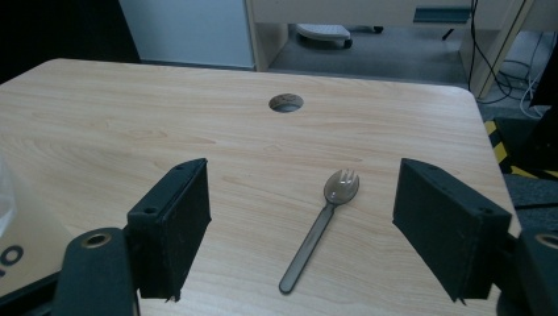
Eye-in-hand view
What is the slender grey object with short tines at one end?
It is a spork.
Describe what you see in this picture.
Between my two dark gripper fingers, a grey spork lies on a light wood-look table with a round hole near its far edge, and an office-like floor with cables is visible beyond.
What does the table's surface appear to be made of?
Light wood or wood-look laminate
Depth to the dark translucent spork located at [321, 228], please. Round it. Tell me briefly.
Depth: 0.25 m.
